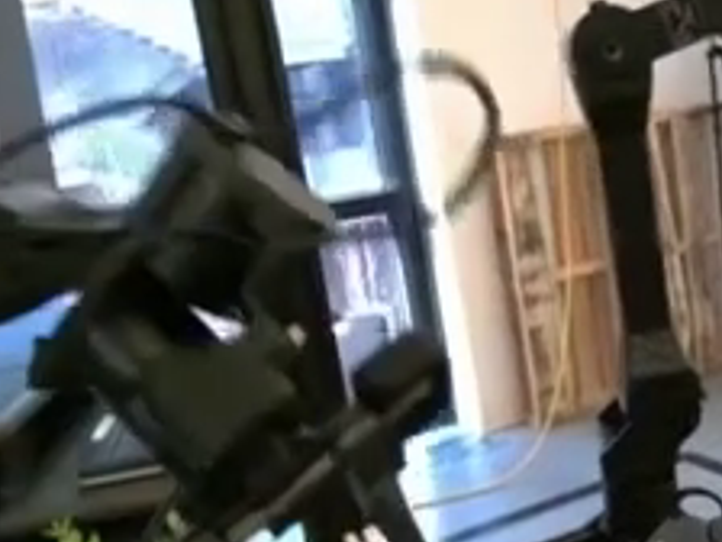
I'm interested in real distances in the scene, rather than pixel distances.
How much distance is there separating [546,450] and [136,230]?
317.0 cm

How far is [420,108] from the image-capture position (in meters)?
3.634

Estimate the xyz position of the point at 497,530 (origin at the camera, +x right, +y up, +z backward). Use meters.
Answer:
(0.395, -0.752, -2.979)

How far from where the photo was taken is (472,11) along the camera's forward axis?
3.581 meters

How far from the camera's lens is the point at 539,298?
3.727 metres

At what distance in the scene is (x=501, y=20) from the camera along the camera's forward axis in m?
3.591

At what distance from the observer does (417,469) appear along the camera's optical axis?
3592 mm

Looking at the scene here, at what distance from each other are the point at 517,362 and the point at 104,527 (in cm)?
290.3

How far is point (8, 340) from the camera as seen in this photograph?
1299mm

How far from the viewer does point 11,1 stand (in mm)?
1479

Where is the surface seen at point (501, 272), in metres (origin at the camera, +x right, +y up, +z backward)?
(0.502, -0.004, -3.708)

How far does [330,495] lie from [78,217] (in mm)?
166

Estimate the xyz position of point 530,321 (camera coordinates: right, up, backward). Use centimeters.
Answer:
(61.0, -17.7, -373.1)

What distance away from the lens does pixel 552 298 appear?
3.729 metres

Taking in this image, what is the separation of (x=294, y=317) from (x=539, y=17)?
3.294 metres

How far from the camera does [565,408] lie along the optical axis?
3.783 m

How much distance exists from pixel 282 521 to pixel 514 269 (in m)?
3.305
